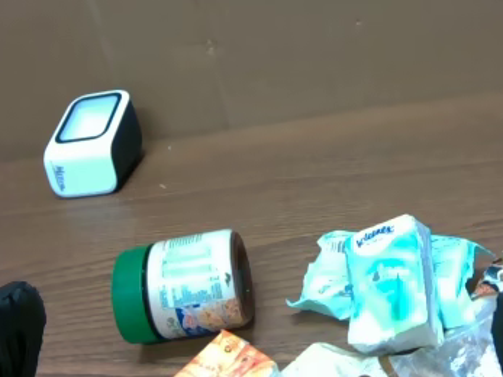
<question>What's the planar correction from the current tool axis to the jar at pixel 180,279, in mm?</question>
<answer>It's 59 millimeters to the left and 138 millimeters down in the gripper's frame.</answer>
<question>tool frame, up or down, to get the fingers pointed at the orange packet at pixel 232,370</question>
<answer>The gripper should go down.</answer>
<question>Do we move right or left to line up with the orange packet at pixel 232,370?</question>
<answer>left</answer>
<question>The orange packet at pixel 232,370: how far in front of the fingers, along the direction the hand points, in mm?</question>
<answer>Roughly 118 millimeters.</answer>
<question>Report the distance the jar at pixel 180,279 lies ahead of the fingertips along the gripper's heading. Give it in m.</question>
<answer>Roughly 0.163 meters.</answer>
